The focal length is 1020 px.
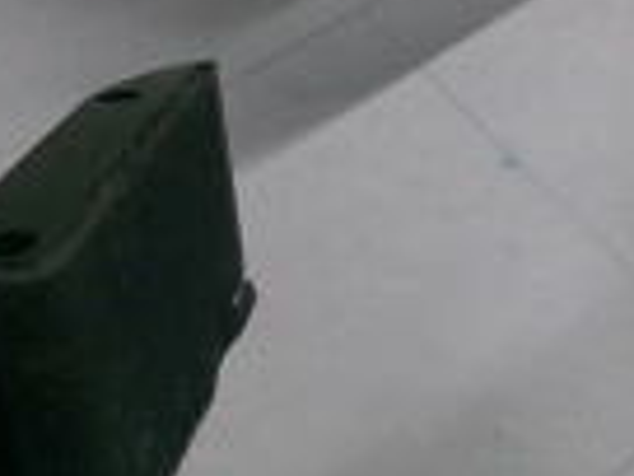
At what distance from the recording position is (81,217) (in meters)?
0.08

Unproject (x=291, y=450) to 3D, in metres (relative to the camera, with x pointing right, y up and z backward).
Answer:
(-0.003, -0.030, -0.146)

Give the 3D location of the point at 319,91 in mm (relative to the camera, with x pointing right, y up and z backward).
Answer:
(1, 25, -178)

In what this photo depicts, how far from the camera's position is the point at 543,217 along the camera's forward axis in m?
0.16

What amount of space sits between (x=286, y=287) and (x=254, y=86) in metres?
0.04

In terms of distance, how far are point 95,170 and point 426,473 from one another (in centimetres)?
7.4

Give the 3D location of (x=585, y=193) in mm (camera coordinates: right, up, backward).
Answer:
(44, 7, -163)

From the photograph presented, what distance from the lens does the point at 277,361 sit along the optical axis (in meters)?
0.15

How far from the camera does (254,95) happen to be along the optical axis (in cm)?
17.9

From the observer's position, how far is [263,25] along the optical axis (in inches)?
7.37

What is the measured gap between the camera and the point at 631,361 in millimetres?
147

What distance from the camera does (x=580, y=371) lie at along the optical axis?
5.78 inches

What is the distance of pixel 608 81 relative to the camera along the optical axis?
0.573ft

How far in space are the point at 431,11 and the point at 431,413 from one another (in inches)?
3.07

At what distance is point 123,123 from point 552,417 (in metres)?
0.08

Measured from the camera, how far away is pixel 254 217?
6.55 inches

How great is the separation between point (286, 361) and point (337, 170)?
0.03 m

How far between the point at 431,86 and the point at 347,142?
0.73 inches
